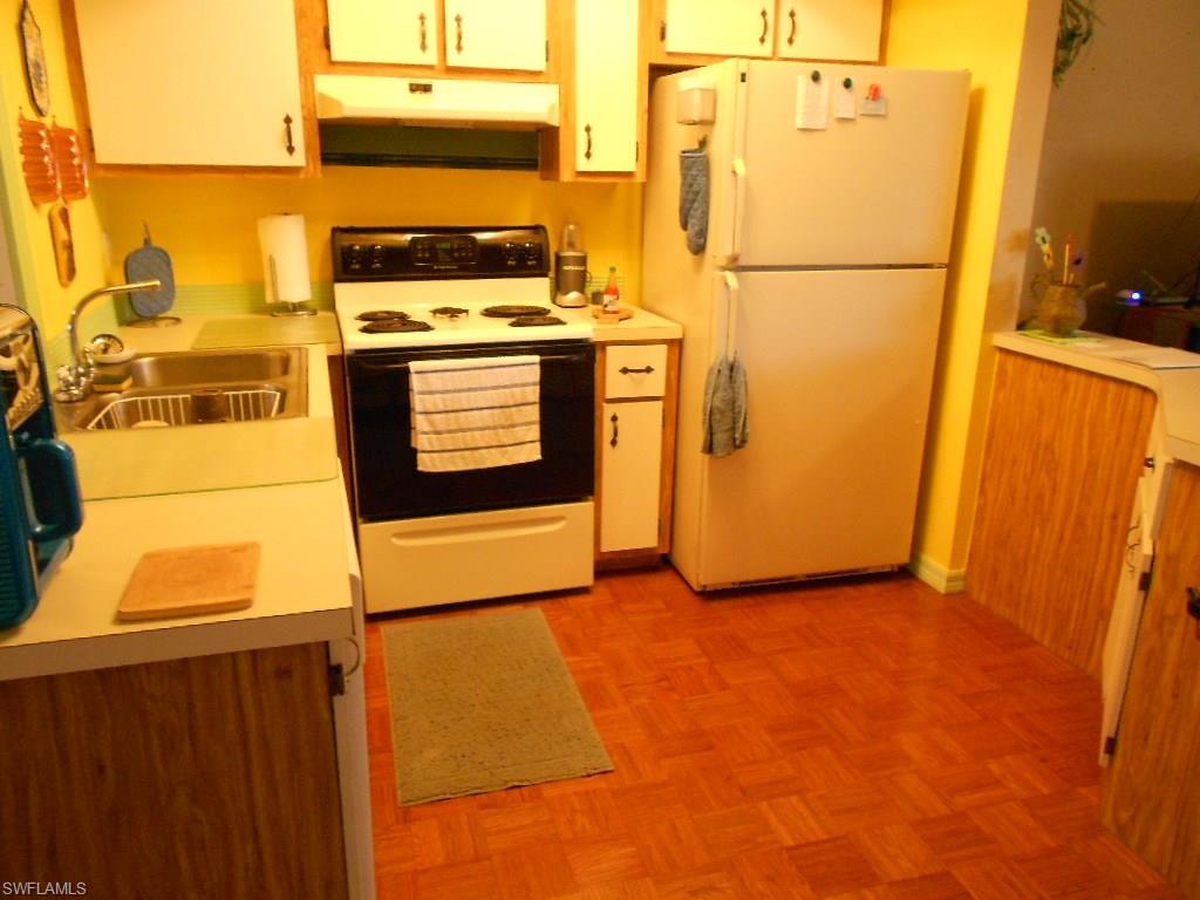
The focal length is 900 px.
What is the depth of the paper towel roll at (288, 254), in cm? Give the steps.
Opposite edges: (280, 214), (290, 307)
True size ≈ 32.0 cm
Size in pixels = √((290 − 280)² + (307 − 214)²) = 94 px
Depth = focal length × true size / size in pixels = 900 × 32.0 / 94 = 306.4 cm
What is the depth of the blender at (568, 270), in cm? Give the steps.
Opposite edges: (572, 223), (570, 308)
True size ≈ 31.8 cm
Size in pixels = √((572 − 570)² + (308 − 223)²) = 85 px
Depth = focal length × true size / size in pixels = 900 × 31.8 / 85 = 336.7 cm
